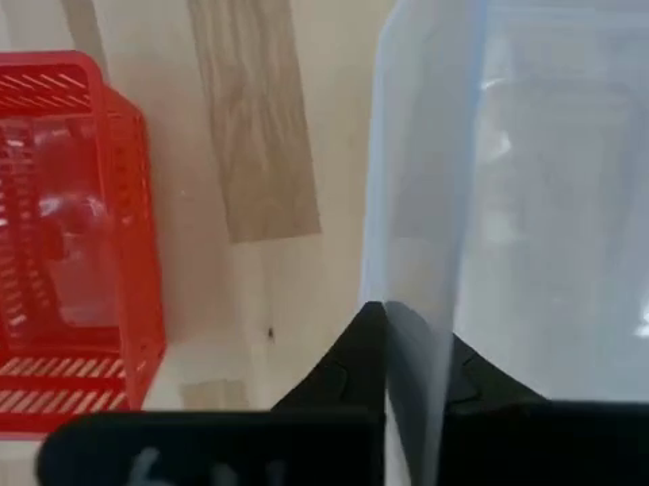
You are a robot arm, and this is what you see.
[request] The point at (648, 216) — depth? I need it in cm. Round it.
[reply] 20 centimetres
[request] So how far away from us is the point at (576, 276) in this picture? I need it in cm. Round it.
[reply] 21 centimetres
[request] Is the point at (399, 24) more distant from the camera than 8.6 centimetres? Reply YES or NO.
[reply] YES
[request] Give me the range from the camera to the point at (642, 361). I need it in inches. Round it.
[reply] 8 inches
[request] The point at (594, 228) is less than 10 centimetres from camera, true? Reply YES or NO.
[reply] NO
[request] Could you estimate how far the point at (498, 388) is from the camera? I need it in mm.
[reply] 63 millimetres
